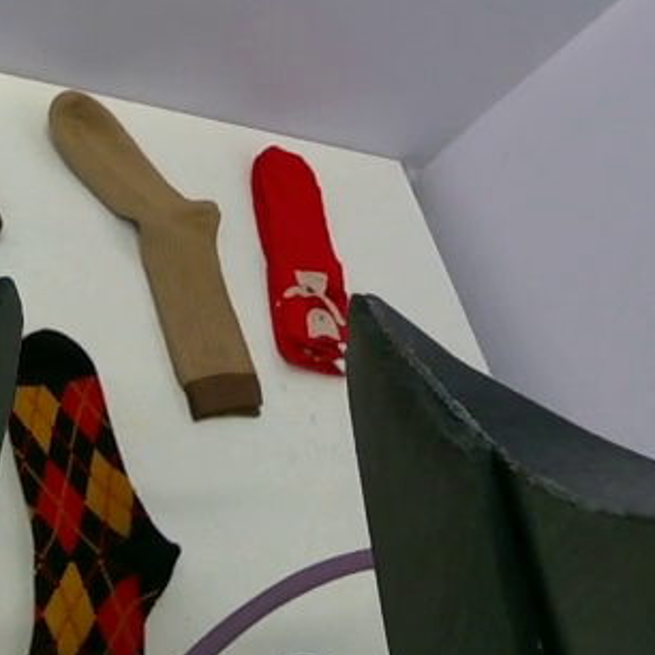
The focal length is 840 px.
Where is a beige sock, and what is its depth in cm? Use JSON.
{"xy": [178, 230], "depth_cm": 73.8}
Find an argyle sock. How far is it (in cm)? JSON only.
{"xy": [101, 557], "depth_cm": 53.5}
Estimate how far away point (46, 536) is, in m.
0.529
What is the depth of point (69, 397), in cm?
58.9
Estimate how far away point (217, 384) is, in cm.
66.7
